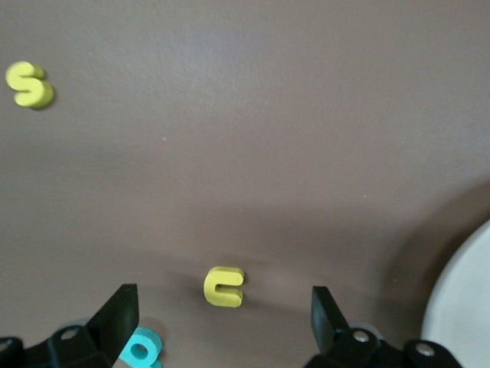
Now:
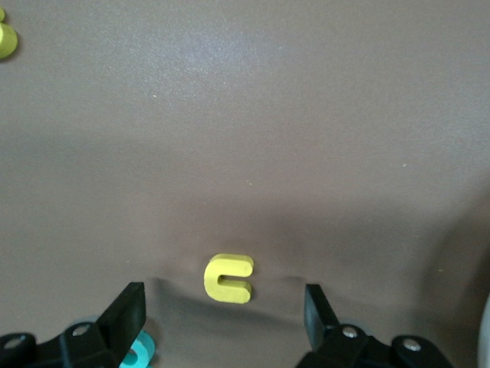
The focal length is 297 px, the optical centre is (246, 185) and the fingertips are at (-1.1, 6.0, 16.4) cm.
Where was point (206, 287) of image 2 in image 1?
[205, 294]
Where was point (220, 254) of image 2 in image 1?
[216, 267]
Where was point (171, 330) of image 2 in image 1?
[175, 328]
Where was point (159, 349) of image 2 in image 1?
[166, 345]
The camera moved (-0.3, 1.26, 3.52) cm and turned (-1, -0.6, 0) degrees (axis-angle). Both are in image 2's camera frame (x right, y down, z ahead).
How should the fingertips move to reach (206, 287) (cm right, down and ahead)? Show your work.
Match in image 1: (205, 294)
Lens distortion: small
With the camera's turn undone = (205, 294) rotated by (1, 0.6, 0) degrees = (208, 288)
Parallax in x = 208 - 206 = 2 px, too small to triangulate
Depth by eye ~ 15.2 cm
Right of the camera = (x - centre x) * depth / focal length = (206 - 246) * 15.2 / 297 = -2.0 cm
Down from the camera = (y - centre y) * depth / focal length = (287 - 185) * 15.2 / 297 = 5.2 cm
Offset = (right, down, depth) - fingertips = (-2.0, 5.2, 15.2) - (-1.1, 6.0, 16.4) = (-0.9, -0.8, -1.2) cm
If I closed now, would that point be between the fingertips? yes
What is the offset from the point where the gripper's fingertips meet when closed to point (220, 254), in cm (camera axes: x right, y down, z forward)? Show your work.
Match in image 1: (216, 267)
Lens distortion: small
With the camera's turn undone = (216, 267) rotated by (1, 0.6, 0) degrees = (219, 261)
Parallax in y = 261 - 254 = 7 px, too small to triangulate
Depth by eye ~ 15.4 cm
Right of the camera = (x - centre x) * depth / focal length = (220 - 246) * 15.4 / 297 = -1.3 cm
Down from the camera = (y - centre y) * depth / focal length = (254 - 185) * 15.4 / 297 = 3.6 cm
Offset = (right, down, depth) - fingertips = (-1.3, 3.6, 15.4) - (-1.1, 6.0, 16.4) = (-0.2, -2.4, -1.0) cm
If I closed now, would that point be between the fingertips? no
